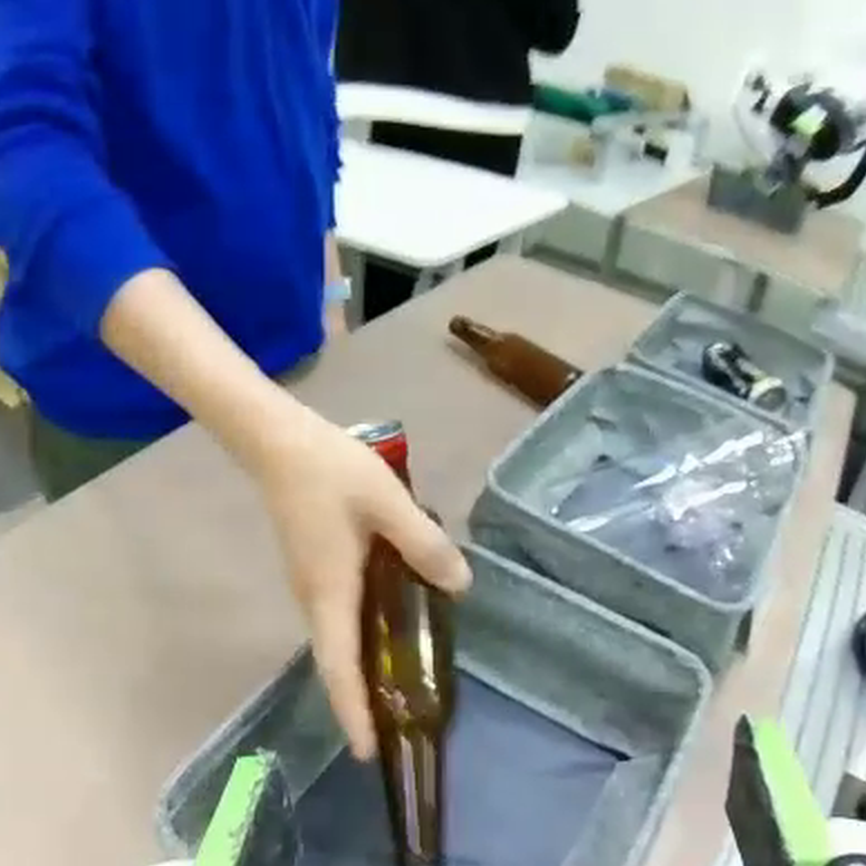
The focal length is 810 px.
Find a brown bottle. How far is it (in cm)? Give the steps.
Position in the image: (414, 686)
Edges: (372, 709), (452, 705)
Size in the image = √((452 - 372)² + (709 - 705)²) = 80 px
True size ≈ 3.9 cm
Depth = focal length · true size / size in the image = 810 · 3.9 / 80 = 39.5 cm
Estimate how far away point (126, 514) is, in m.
0.668
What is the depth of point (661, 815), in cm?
40.4
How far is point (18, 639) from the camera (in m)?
0.554
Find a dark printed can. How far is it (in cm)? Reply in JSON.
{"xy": [753, 376], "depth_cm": 90.8}
